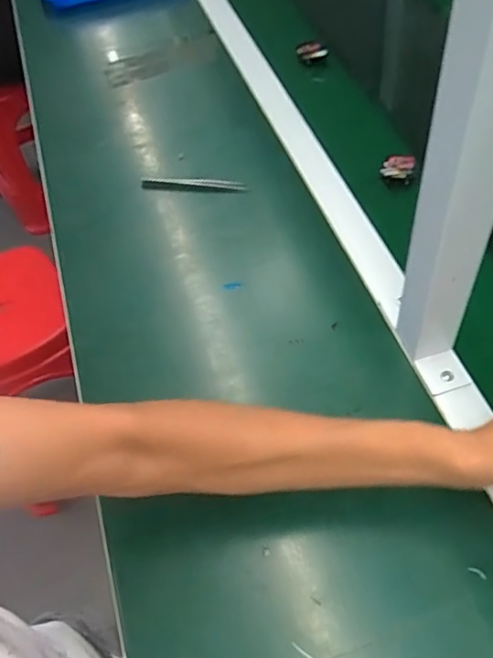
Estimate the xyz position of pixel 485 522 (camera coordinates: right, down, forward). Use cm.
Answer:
(18.5, 15.0, 39.6)

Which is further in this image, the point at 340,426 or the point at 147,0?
the point at 147,0

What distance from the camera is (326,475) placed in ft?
1.210

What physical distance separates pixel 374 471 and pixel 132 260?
1.237 ft

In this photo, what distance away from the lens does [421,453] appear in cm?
35.0

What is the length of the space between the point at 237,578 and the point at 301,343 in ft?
0.736

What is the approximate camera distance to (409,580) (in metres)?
0.374

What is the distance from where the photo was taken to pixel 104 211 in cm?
68.3

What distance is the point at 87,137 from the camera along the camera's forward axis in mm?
768

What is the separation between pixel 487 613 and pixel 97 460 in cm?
28.7

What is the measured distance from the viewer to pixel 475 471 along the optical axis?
1.146ft

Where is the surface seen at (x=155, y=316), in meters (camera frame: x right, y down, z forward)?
(-0.089, -0.008, 0.570)

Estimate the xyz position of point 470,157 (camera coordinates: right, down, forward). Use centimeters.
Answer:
(14.0, -10.3, 34.9)

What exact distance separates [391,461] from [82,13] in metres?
0.926

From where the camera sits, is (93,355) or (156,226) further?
(156,226)

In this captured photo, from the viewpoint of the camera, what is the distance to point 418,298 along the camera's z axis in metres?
0.450

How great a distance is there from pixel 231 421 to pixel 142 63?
677mm

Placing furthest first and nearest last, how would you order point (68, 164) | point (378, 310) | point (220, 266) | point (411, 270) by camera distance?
1. point (68, 164)
2. point (220, 266)
3. point (378, 310)
4. point (411, 270)

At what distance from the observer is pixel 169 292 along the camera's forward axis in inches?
23.22

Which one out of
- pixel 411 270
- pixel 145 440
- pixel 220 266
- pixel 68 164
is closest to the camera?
pixel 145 440

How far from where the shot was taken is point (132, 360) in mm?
543

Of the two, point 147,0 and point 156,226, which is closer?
point 156,226

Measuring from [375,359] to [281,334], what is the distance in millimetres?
93
